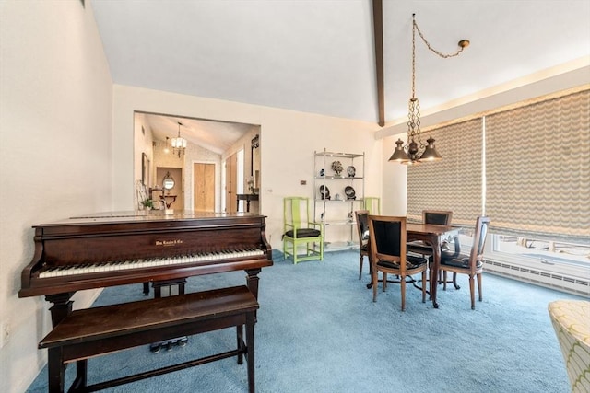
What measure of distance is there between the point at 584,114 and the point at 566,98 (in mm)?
297

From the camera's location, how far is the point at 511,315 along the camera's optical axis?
2.41 meters

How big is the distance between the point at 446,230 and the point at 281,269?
7.65ft

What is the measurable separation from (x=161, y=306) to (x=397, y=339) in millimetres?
1790

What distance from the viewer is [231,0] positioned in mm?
2787

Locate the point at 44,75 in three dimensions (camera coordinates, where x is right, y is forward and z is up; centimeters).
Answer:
(-165, 162, 80)

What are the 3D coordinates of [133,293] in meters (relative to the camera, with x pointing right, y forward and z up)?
(-1.90, 2.88, -1.14)

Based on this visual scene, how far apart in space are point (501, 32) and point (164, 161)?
9556mm

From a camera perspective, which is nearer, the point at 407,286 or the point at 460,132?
the point at 407,286

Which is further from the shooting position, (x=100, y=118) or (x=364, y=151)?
(x=364, y=151)

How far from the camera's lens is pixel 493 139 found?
3744mm

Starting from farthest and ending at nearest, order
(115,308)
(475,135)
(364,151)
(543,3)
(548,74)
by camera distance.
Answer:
(364,151) > (475,135) > (548,74) > (543,3) > (115,308)

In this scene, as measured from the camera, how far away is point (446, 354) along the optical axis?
1808 millimetres

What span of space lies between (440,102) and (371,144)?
1.58 metres

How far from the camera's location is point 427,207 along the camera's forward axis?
15.7ft

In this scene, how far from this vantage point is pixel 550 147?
312 cm

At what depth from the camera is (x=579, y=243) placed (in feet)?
9.51

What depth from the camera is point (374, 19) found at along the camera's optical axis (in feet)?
10.6

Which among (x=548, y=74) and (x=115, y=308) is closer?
(x=115, y=308)

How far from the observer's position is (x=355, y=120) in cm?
548

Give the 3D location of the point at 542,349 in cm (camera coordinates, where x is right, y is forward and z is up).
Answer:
(190, 188, -117)

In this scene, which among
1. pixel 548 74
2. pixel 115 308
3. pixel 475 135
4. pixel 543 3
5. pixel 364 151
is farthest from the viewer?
pixel 364 151

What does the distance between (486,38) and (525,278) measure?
3199 mm
